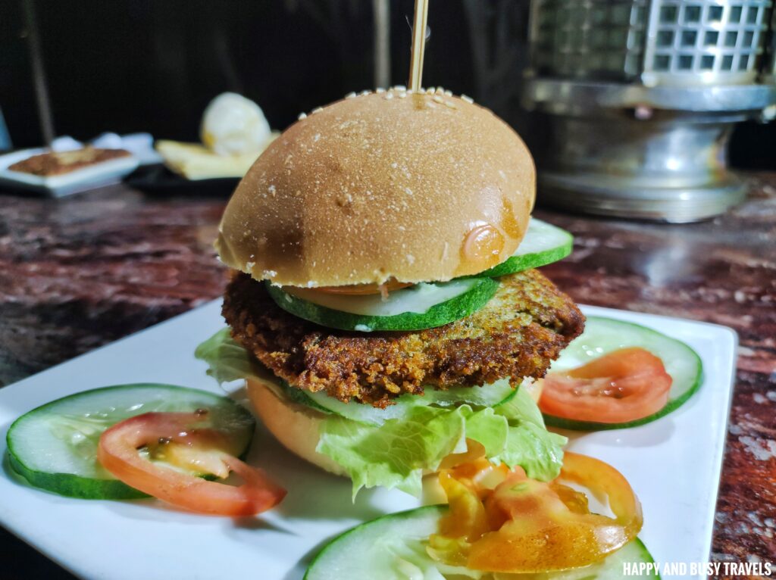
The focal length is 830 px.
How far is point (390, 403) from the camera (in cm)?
23.3
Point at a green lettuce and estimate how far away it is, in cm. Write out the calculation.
Position in the image: (412, 431)
Opposite edges: (195, 353), (561, 462)
Size in the image = √((561 - 195)² + (462 - 353)²) = 382 px
Actual size ≈ 10.6 cm
Distance from the camera = focal length × actual size / size in the image = 830 × 10.6 / 382 = 23.0 cm
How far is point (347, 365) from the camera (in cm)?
22.7
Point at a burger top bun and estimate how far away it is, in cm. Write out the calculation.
Position in the image: (381, 194)
Opposite edges: (220, 224), (532, 166)
Size in the image = √((532 - 220)² + (224 - 166)²) = 317 px
Actual size ≈ 8.8 cm
Distance from the camera = focal length × actual size / size in the image = 830 × 8.8 / 317 = 23.0 cm
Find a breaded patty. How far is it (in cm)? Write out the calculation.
Position in the image: (409, 353)
Opposite edges: (238, 341), (580, 332)
Size in the image = √((580 - 238)² + (341 - 332)²) = 342 px
Actual size ≈ 9.6 cm
Distance from the camera = focal length × actual size / size in the image = 830 × 9.6 / 342 = 23.3 cm
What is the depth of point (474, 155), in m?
0.24
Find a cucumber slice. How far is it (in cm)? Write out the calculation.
Position in the image: (83, 422)
Opposite edges: (8, 457), (236, 404)
Size in the image = √((236 - 8)² + (457 - 404)²) = 234 px
Actual size ≈ 7.0 cm
Distance from the camera = focal length × actual size / size in the image = 830 × 7.0 / 234 = 24.8 cm
